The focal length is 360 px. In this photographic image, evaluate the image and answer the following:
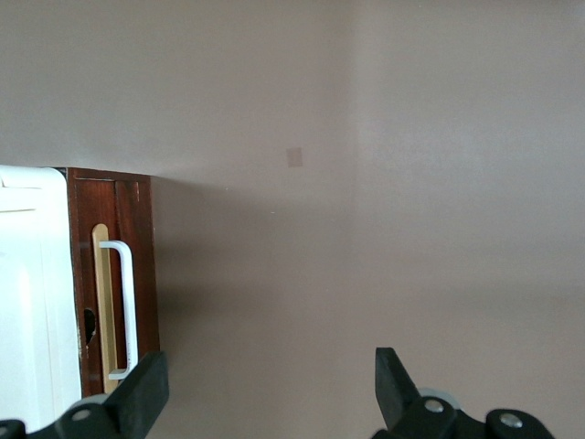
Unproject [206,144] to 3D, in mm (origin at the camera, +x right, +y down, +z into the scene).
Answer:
(-141, -126, 561)

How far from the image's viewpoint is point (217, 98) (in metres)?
0.554

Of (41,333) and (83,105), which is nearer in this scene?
(41,333)

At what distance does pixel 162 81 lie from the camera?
21.69 inches

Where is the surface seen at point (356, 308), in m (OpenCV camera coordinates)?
(0.102, 0.140, 0.589)

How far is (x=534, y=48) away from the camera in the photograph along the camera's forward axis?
1.796 feet

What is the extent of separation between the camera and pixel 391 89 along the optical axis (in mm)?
553

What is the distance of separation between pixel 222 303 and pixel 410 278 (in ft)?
1.031

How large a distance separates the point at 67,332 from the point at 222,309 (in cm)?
26.0

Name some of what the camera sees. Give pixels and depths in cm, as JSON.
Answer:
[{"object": "pale strip", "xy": [103, 307], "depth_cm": 41.5}]

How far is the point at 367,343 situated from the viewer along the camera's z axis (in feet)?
1.955

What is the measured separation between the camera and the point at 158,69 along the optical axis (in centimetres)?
54.9

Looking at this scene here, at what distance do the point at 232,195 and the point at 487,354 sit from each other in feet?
1.657

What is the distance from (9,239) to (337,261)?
424 mm

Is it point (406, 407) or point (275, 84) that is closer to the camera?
point (406, 407)

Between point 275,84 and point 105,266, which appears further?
point 275,84

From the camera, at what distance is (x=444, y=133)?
561 millimetres

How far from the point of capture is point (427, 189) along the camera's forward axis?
1.869ft
